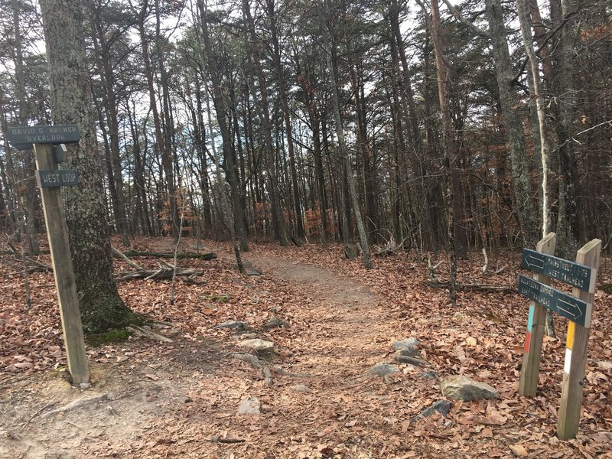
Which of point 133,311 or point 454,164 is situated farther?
point 454,164

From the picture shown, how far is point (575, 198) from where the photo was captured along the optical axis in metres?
12.4

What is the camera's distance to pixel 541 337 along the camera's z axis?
12.4 feet

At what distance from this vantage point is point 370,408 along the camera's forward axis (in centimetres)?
409

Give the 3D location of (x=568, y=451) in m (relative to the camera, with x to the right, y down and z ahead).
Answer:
(2.15, 1.82, 3.07)

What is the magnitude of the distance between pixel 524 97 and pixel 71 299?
1202 cm

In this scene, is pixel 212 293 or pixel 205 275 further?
pixel 205 275

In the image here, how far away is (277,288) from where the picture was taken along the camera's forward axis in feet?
37.1

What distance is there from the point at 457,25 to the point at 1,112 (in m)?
16.2

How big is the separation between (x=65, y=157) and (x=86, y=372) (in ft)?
7.79

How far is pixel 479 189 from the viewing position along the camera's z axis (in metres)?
21.9

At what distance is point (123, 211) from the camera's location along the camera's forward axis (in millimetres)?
20547

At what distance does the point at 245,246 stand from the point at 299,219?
9.35 metres

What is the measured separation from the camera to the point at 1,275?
1018cm

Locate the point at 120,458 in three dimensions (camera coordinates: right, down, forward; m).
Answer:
(-1.57, 1.94, 3.18)

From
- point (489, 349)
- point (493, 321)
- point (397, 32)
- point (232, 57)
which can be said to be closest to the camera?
point (489, 349)

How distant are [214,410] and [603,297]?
35.7 ft

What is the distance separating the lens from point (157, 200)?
30.0 metres

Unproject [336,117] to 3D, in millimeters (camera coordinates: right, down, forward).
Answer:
(1150, -4161, 13906)

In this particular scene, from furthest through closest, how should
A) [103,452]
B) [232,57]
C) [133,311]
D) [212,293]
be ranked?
[232,57], [212,293], [133,311], [103,452]

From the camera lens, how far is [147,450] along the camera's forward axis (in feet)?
10.8

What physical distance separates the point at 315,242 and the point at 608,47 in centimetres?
1711

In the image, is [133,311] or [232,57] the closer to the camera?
[133,311]
